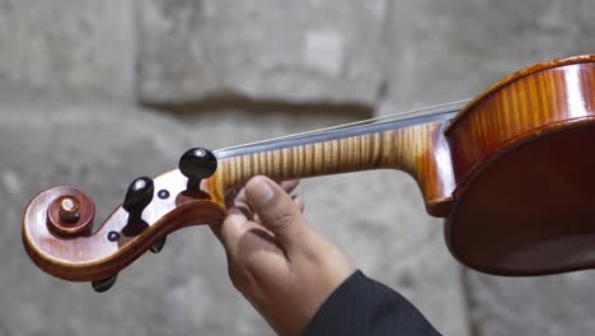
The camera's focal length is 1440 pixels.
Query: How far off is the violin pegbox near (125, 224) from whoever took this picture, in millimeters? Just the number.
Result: 782
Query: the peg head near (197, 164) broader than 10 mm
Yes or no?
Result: yes
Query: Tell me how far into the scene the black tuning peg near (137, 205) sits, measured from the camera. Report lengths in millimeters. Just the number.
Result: 775
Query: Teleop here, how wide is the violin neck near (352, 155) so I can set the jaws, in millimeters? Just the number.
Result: 25
